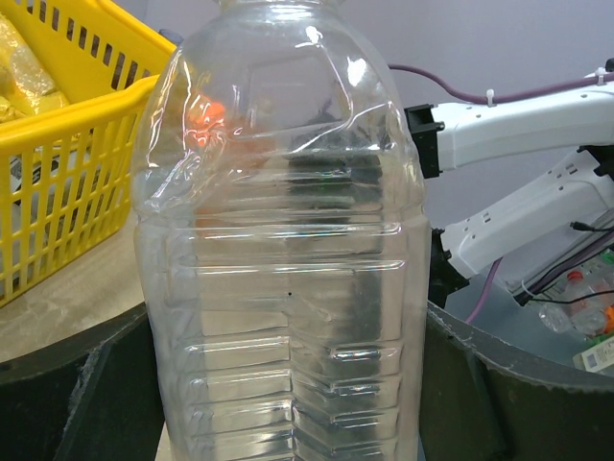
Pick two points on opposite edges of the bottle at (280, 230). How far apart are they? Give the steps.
Real size: about 7.5 cm
Opposite edges: (136, 230), (429, 230)
Apparent size = 429 - 136 = 293 px
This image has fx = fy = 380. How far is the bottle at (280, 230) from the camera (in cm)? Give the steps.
Distance = focal length * real size / apparent size = 380 * 7.5 / 293 = 9.7 cm
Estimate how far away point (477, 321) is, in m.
0.68
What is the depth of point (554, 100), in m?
0.36
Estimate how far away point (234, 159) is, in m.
0.09
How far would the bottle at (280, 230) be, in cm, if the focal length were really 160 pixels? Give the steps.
Distance = focal length * real size / apparent size = 160 * 7.5 / 293 = 4.1 cm
